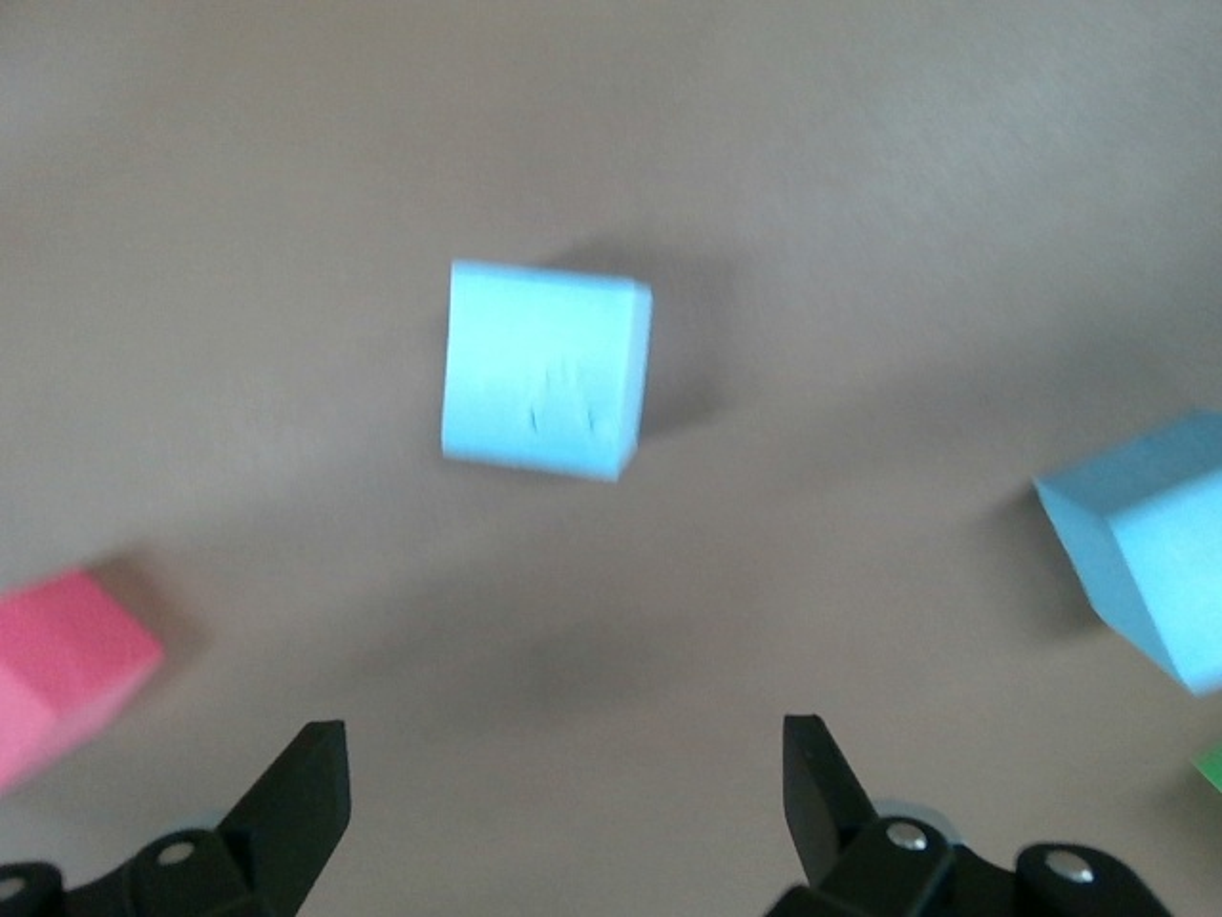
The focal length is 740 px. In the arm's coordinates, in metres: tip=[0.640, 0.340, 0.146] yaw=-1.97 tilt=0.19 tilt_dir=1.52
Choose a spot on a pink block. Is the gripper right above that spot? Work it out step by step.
Pink block: pixel (79, 658)
Spot straight below the gripper: (646, 546)
Gap right in the picture ≈ -0.242 m
Gap up in the picture ≈ -0.050 m
Picture right, in the arm's axes = (cos(yaw), sin(yaw)) = (cos(-1.97), sin(-1.97)) = (-0.389, -0.921)
Picture up, in the arm's axes = (-sin(yaw), cos(yaw)) = (0.921, -0.389)
Move = gap right * picture right + gap up * picture up = -0.242 * (-0.389, -0.921) + (-0.050) * (0.921, -0.389) = (0.048, 0.242) m
New position = tip + move = (0.640, 0.340) + (0.048, 0.242) = (0.688, 0.582) m
Distance to move = sqrt(0.048^2 + 0.242^2) = 0.247 m
Lined up (within 0.02 m)? 0.247 >= 0.02, so no
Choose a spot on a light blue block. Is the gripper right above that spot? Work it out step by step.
Light blue block: pixel (548, 344)
Spot straight below the gripper: (646, 546)
Gap right in the picture ≈ -0.023 m
Gap up in the picture ≈ 0.083 m
Picture right, in the arm's axes = (cos(yaw), sin(yaw)) = (cos(-1.97), sin(-1.97)) = (-0.389, -0.921)
Picture up, in the arm's axes = (-sin(yaw), cos(yaw)) = (0.921, -0.389)
Move = gap right * picture right + gap up * picture up = -0.023 * (-0.389, -0.921) + 0.083 * (0.921, -0.389) = (0.085, -0.011) m
New position = tip + move = (0.640, 0.340) + (0.085, -0.011) = (0.725, 0.329) m
Distance to move = sqrt(0.085^2 + (-0.011)^2) = 0.086 m
Lined up (within 0.02 m)? 0.086 >= 0.02, so no
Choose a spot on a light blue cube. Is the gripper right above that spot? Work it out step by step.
Light blue cube: pixel (1135, 514)
Spot straight below the gripper: (646, 546)
Gap right in the picture ≈ 0.156 m
Gap up in the picture ≈ 0.031 m
Picture right, in the arm's axes = (cos(yaw), sin(yaw)) = (cos(-1.97), sin(-1.97)) = (-0.389, -0.921)
Picture up, in the arm's axes = (-sin(yaw), cos(yaw)) = (0.921, -0.389)
Move = gap right * picture right + gap up * picture up = 0.156 * (-0.389, -0.921) + 0.031 * (0.921, -0.389) = (-0.032, -0.156) m
New position = tip + move = (0.640, 0.340) + (-0.032, -0.156) = (0.608, 0.184) m
Distance to move = sqrt((-0.032)^2 + (-0.156)^2) = 0.159 m
Lined up (within 0.02 m)? 0.159 >= 0.02, so no
